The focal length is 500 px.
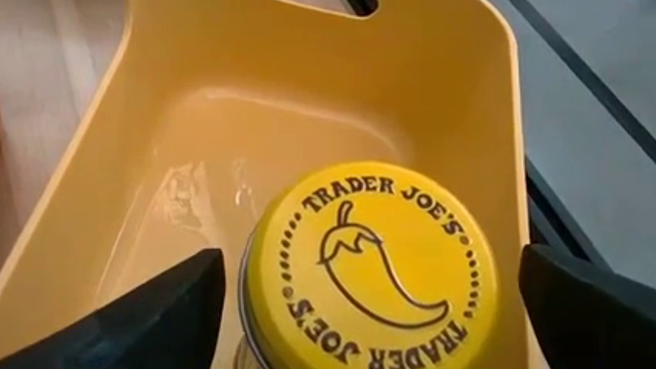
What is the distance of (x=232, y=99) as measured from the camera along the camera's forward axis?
245mm

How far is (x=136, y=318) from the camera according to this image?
0.072 meters

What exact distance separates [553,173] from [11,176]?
1400mm

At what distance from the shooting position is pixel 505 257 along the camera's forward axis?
0.144 metres

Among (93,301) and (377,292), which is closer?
(377,292)

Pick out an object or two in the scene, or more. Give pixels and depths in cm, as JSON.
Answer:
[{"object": "chilli emblem", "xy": [371, 291], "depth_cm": 9.1}]

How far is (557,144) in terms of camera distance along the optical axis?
4.762 ft

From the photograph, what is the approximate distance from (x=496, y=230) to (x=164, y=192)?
0.136 metres

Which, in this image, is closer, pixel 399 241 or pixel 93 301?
pixel 399 241

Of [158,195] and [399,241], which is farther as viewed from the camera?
[158,195]

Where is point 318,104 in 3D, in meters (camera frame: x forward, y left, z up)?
(0.248, 0.005, 0.039)

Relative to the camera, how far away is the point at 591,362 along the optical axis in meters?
0.083

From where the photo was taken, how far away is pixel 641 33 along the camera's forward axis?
71.90 inches

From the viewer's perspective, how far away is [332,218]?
0.097 meters

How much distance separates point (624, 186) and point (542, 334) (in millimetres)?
1529

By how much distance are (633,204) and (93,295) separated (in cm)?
150.6

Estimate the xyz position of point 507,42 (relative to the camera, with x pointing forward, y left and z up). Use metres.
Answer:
(0.183, -0.064, 0.051)

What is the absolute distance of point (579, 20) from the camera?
179.9 centimetres
